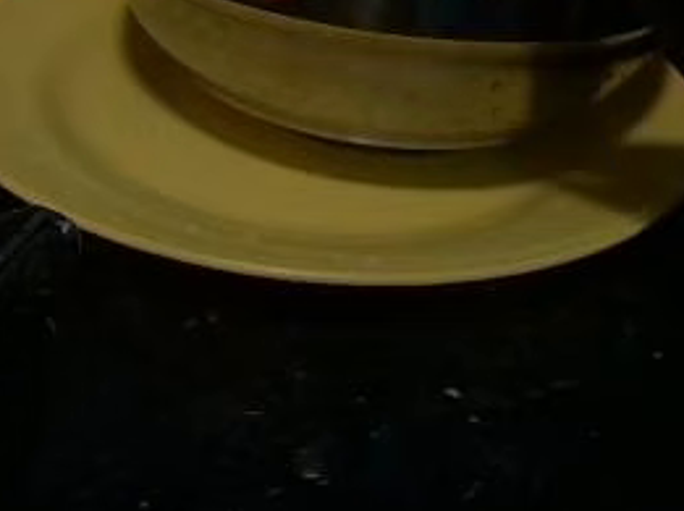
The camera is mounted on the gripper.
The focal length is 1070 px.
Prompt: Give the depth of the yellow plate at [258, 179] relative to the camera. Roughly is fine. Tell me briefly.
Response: About 273 millimeters from the camera.

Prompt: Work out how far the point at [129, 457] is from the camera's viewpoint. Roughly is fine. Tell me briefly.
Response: The camera is 197 millimeters from the point at [129, 457].

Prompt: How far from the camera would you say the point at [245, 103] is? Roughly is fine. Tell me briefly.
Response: Close to 264 millimeters.

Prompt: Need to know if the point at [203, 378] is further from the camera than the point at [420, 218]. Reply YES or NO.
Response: NO.

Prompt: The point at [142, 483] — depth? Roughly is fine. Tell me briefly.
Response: It's roughly 192 millimeters from the lens.

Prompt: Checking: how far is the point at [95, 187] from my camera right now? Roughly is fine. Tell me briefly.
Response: Maybe 252 millimeters.

